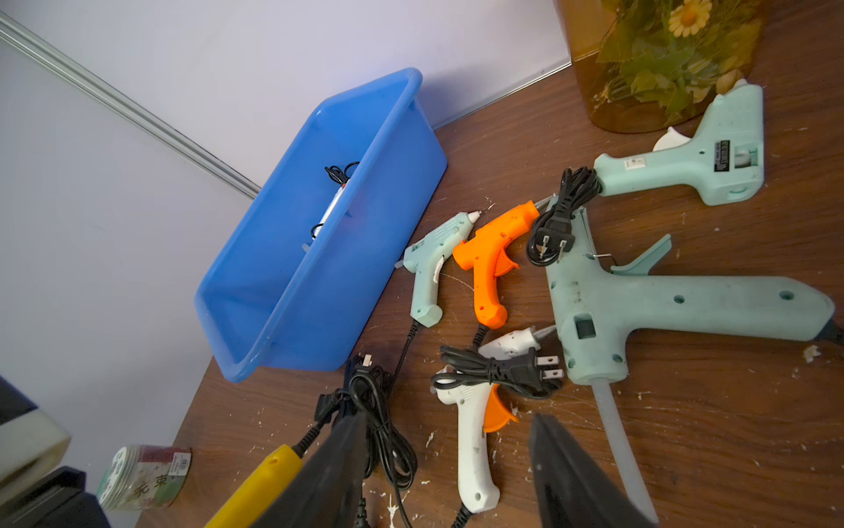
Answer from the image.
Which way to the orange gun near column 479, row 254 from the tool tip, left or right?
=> right
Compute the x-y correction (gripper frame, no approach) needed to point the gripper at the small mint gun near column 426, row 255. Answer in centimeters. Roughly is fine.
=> 2 centimeters left, 7 centimeters down
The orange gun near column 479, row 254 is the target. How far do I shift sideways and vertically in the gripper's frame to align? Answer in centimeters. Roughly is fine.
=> 4 centimeters right, 4 centimeters down
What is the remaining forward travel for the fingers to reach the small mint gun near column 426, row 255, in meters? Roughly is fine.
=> about 0.27 meters
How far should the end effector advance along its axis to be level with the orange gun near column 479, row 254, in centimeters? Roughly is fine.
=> about 23 centimeters
